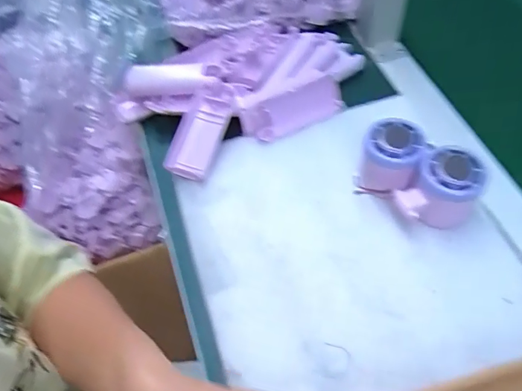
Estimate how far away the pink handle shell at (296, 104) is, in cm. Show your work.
Edge pixels: (242, 130), (340, 91)
True size ≈ 11.5 cm
Apparent size = √((340 - 242)² + (130 - 91)²) = 105 px
Focal length ≈ 440 px
Depth = focal length · true size / apparent size = 440 · 11.5 / 105 = 48.2 cm
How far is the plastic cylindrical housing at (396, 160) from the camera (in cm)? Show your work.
Edge pixels: (392, 118), (392, 192)
True size ≈ 7.0 cm
Apparent size = 192 - 118 = 74 px
Depth = focal length · true size / apparent size = 440 · 7.0 / 74 = 41.6 cm
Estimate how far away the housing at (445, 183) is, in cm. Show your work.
Edge pixels: (465, 149), (410, 219)
True size ≈ 7.9 cm
Apparent size = √((465 - 410)² + (219 - 149)²) = 89 px
Depth = focal length · true size / apparent size = 440 · 7.9 / 89 = 39.1 cm
